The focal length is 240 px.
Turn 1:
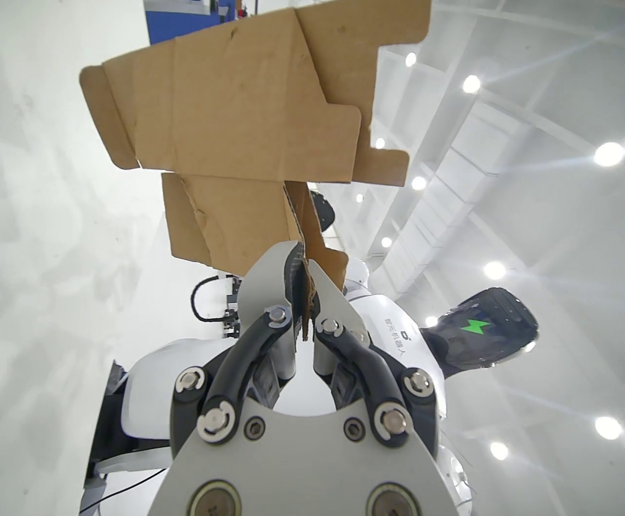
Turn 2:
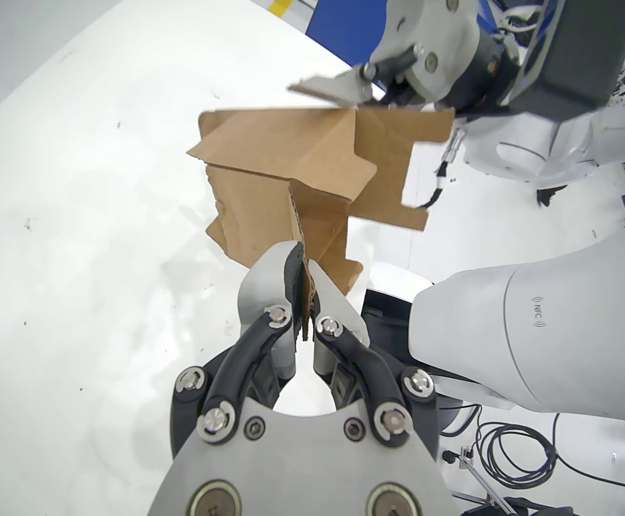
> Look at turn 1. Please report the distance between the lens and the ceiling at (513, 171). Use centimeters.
387 cm
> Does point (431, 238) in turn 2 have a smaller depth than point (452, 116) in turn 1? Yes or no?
yes
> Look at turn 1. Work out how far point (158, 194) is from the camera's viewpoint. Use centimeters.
49 cm
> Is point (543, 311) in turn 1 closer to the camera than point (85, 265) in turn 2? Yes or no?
no
